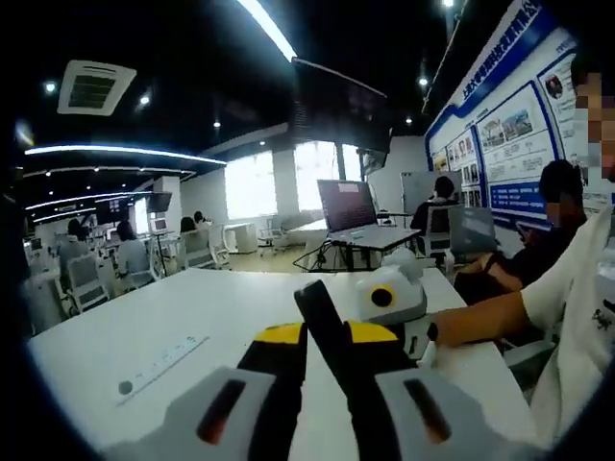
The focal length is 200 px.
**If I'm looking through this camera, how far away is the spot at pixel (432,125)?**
About 322.5 cm

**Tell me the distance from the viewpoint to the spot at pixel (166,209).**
About 264.8 cm

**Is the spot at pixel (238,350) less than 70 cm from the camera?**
Yes

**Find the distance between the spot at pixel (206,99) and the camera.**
About 226.7 cm

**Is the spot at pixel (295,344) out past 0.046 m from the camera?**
Yes

